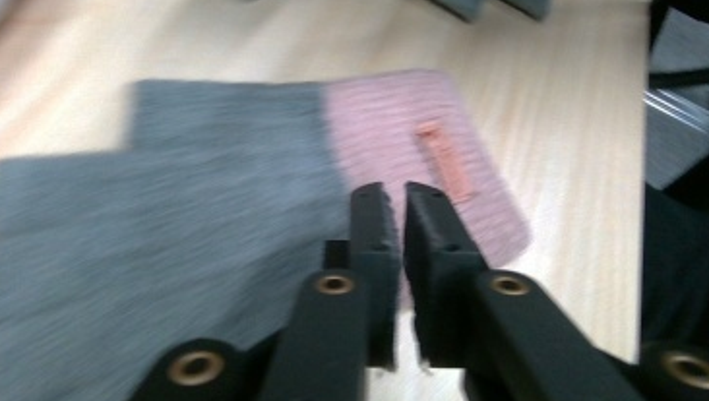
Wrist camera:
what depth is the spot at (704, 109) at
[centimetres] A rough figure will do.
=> 107 centimetres
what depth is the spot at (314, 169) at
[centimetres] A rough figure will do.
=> 14 centimetres
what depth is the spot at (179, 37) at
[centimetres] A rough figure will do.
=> 16 centimetres
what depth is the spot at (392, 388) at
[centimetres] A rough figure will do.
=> 13 centimetres
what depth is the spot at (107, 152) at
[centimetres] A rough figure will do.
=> 14 centimetres
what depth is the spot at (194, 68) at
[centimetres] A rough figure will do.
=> 16 centimetres
